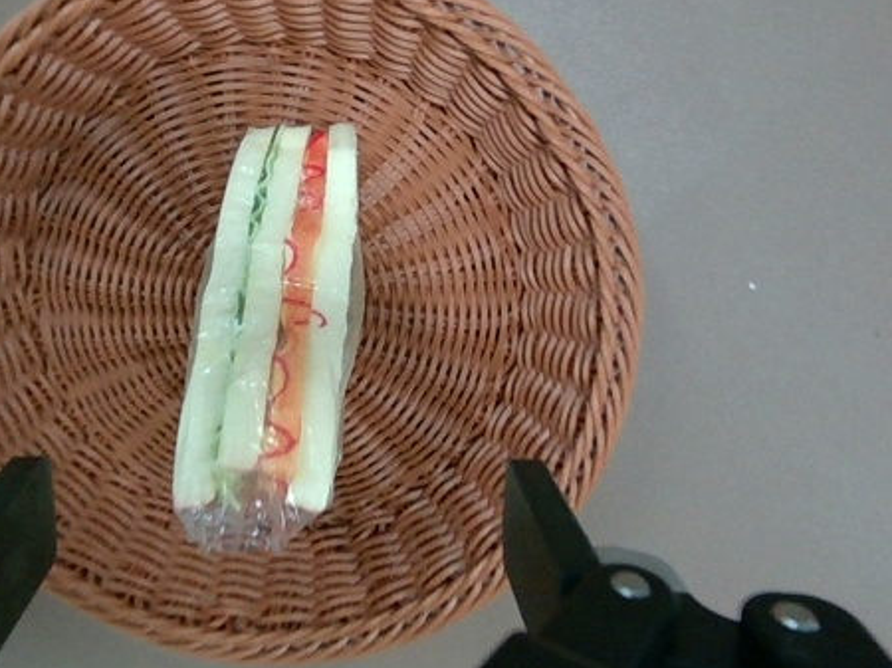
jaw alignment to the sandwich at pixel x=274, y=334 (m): left by 0.009, up by 0.002
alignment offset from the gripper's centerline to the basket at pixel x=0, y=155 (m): left by 0.125, up by 0.055
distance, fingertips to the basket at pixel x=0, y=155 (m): 0.210
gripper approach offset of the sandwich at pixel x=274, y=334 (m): 0.088
